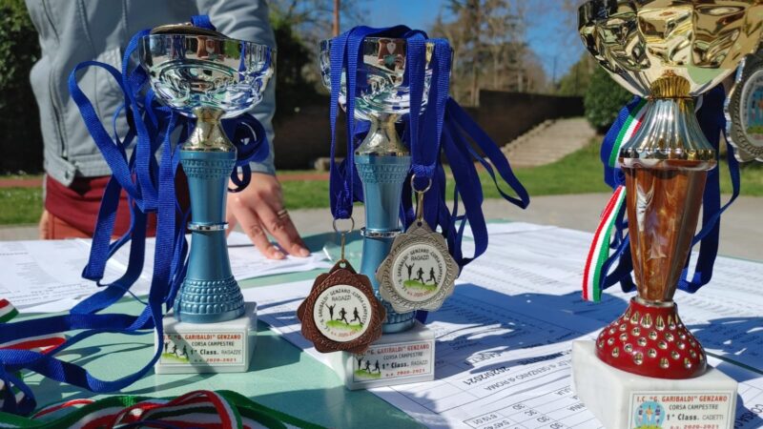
What's the z-distance of the blue ribbon at <421, 142> from the camera, in meters? Answer: 0.538 metres
Straight-line distance, the silver medal at <417, 269> to the blue ribbon at <421, 142>, in meters? Answer: 0.083 metres
Quick sanity check: the spot at pixel <402, 303> more than 0.27 metres out from the camera? True or false? Answer: True
Check whether the distance from the camera to the silver medal at <417, 269> is below 0.73 metres. True or false? Answer: True
How far from the camera would you say the silver trophy at <381, 200> is, in meters? Answer: 0.538 metres
Camera-to-green white red ribbon at <609, 212> range, in meters? Answer: 0.570 metres
how far away is the spot at pixel <636, 10> from the camera in this shot
[meters] Answer: 0.455 metres
I'd like the distance from the camera to the spot at pixel <153, 55>. [meters] Answer: 0.528 metres
